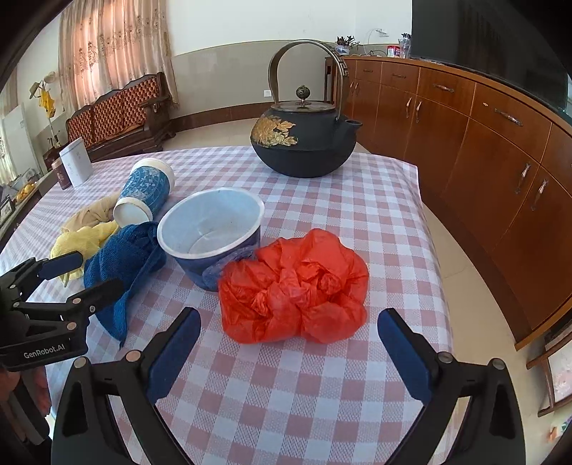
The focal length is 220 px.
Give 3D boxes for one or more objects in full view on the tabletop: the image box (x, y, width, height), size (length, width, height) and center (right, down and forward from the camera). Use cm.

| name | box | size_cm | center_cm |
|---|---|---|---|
| red plastic bag | [218, 229, 151, 114] | [9.1, 5.9, 5.3] | [0.6, 4.1, 13.2] |

